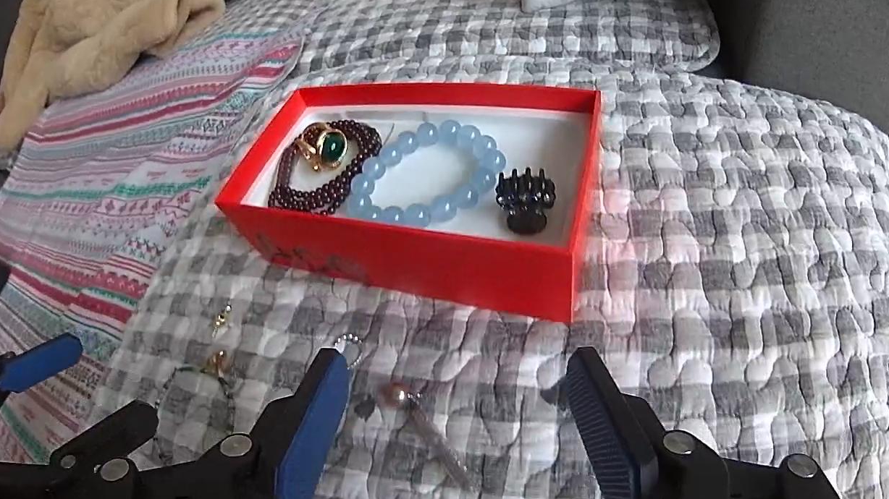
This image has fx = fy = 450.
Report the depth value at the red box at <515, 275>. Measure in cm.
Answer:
I'd estimate 16.9 cm.
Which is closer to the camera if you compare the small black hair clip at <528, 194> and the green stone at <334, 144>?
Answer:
The small black hair clip is nearer.
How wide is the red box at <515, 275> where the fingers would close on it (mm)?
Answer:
About 108 mm across.
